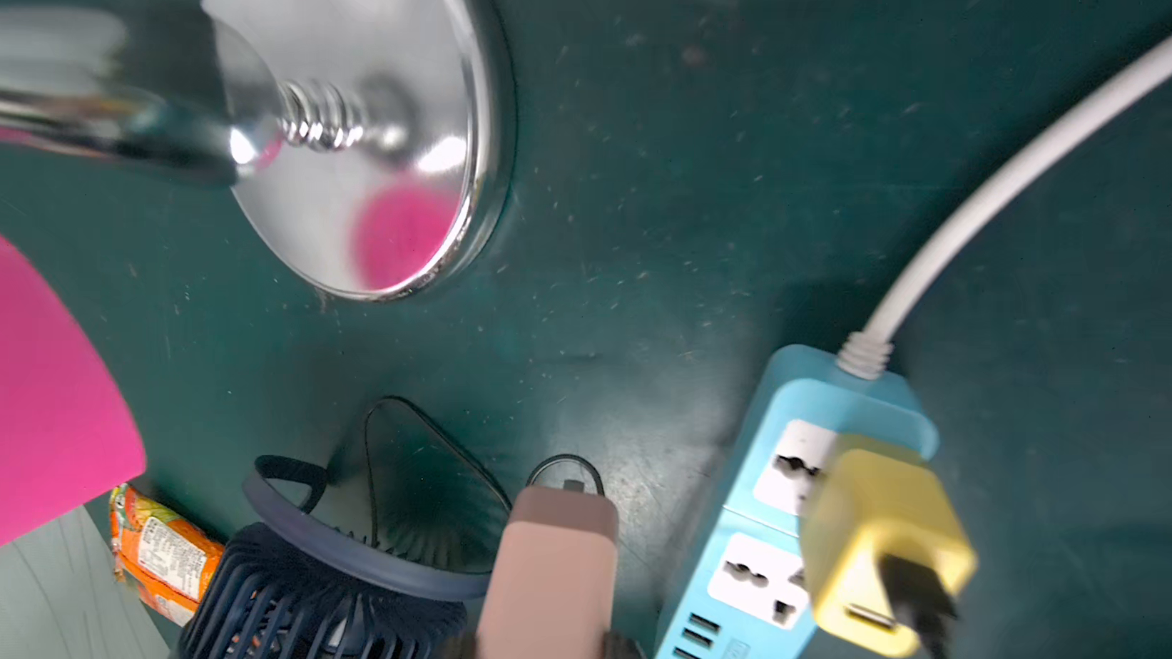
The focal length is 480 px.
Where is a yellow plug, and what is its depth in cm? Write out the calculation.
Location: (879, 508)
Endpoints: (843, 637), (924, 464)
Apparent span = √((924 − 843)² + (637 − 464)²) = 191 px
True span ≈ 5.2 cm
Distance from the camera = focal length × true span / apparent span = 480 × 5.2 / 191 = 13.1 cm
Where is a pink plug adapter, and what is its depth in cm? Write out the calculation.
Location: (546, 607)
Endpoints: (477, 626), (604, 640)
Apparent span = √((604 − 477)² + (640 − 626)²) = 128 px
True span ≈ 2.4 cm
Distance from the camera = focal length × true span / apparent span = 480 × 2.4 / 128 = 9.0 cm
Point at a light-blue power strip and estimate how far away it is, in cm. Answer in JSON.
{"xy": [737, 625], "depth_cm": 20.0}
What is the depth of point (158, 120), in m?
0.118
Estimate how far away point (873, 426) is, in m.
0.153
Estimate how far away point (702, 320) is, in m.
0.191
